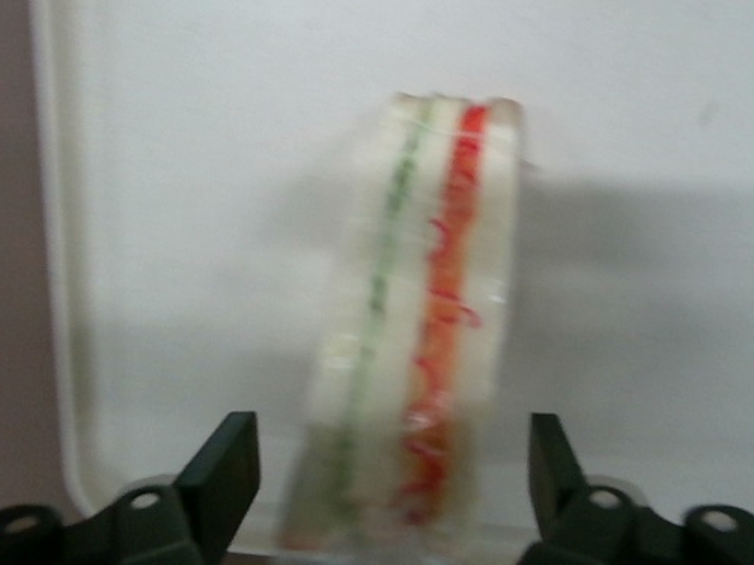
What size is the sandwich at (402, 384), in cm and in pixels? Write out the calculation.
True size ≈ 14.9 cm
Endpoints: (368, 560), (460, 97)
Apparent size = √((460 - 368)² + (560 - 97)²) = 472 px
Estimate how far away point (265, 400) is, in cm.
24.8
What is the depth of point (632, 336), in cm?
23.9
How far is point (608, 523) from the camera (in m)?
0.103
